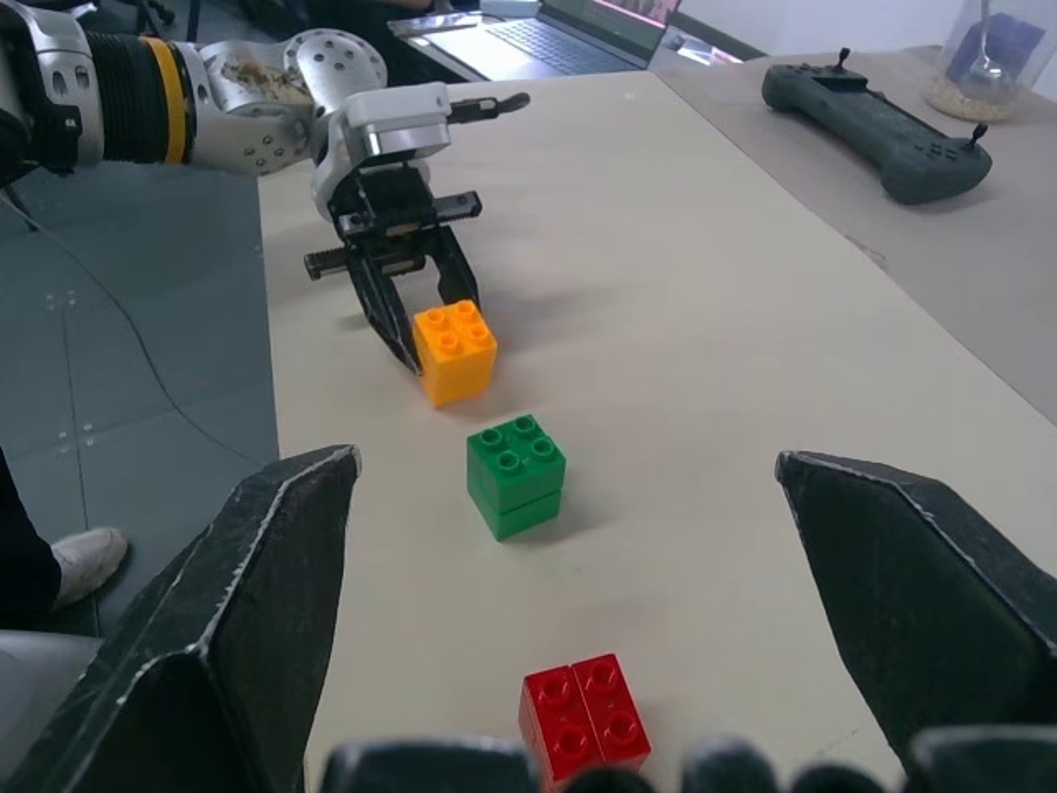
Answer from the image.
Along the viewing direction, how far away is the green cube @ column 516, row 466? 0.253 m
Hey, how wide's the orange-yellow cube @ column 453, row 337? 0.037 m
Say the depth of the orange-yellow cube @ column 453, row 337. 0.301 m
Please give distance of the orange-yellow cube @ column 453, row 337 from the green cube @ column 516, row 466. 0.078 m
